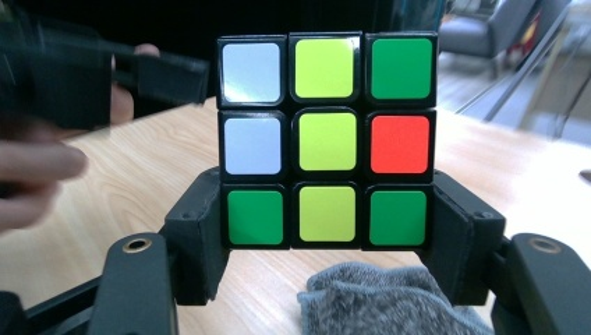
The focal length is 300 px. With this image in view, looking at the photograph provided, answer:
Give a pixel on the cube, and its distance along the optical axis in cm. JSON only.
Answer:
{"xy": [325, 140], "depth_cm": 8.2}

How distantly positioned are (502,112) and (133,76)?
194.3 centimetres

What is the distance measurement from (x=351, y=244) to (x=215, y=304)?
164 millimetres

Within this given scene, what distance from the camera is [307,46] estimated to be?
7.9cm

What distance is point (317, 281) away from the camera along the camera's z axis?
0.213m

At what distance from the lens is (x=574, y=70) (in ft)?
3.790

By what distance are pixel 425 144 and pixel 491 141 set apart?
406 mm

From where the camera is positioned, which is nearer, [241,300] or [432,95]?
[432,95]

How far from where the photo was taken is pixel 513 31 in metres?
2.557

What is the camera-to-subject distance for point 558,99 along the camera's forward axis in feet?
4.038

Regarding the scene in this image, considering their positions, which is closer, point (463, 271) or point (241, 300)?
point (463, 271)

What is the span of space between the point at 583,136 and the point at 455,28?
5.745 feet

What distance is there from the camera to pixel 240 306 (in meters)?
0.211

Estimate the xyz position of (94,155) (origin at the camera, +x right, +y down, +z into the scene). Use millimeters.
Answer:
(-259, -15, 389)

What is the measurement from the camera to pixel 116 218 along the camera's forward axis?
11.34 inches

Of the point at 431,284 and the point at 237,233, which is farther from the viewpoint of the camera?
the point at 431,284

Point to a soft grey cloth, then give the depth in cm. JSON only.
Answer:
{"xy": [390, 296], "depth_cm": 19.4}

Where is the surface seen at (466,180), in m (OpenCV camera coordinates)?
(0.191, 0.015, 0.336)

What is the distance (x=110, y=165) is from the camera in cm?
36.9
